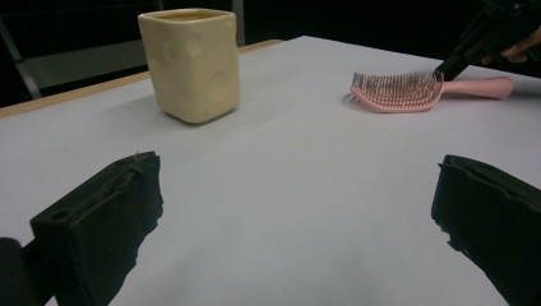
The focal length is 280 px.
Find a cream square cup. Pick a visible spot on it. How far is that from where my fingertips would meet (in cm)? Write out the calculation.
Where the fingertips would meet: pixel (294, 171), depth ≈ 11.4 cm
Cream square cup: pixel (188, 37), depth ≈ 25.8 cm
Ahead = object depth - fingertip depth = 25.8 - 11.4 = 14.4 cm
Right of the fingertips ≈ -8.7 cm
Down from the fingertips ≈ -11.6 cm
Distance = sqrt(ahead^2 + right^2 + down^2) = sqrt(14.4^2 + (-8.7)^2 + (-11.6)^2) = 20.4 cm
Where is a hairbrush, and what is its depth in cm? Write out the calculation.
Location: (406, 92)
Edges: (354, 93), (512, 88)
Size in pixels = sqrt((512 - 354)^2 + (93 - 88)^2) = 158 px
Physical size ≈ 22.0 cm
Distance from the camera = focal length * physical size / size in pixels = 280 * 22.0 / 158 = 39.0 cm
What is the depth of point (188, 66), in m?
0.273
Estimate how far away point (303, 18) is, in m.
1.324
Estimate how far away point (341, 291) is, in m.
0.159
